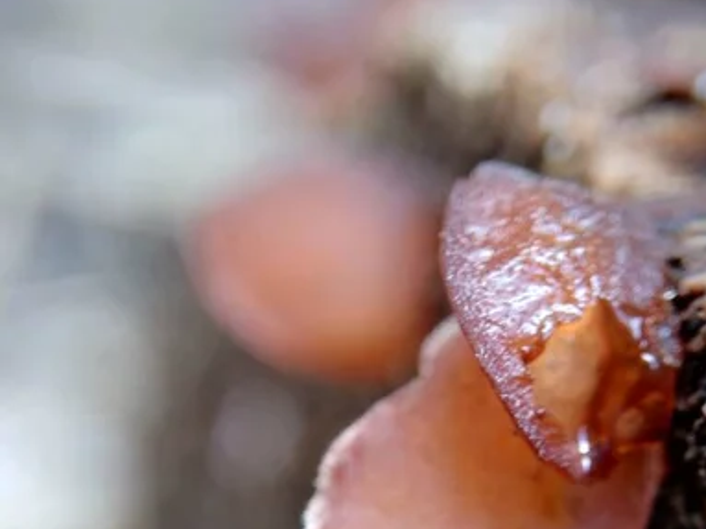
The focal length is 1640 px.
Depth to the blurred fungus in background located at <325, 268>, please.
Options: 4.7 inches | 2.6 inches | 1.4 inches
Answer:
4.7 inches
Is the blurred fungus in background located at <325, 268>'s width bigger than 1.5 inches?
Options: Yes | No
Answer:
No
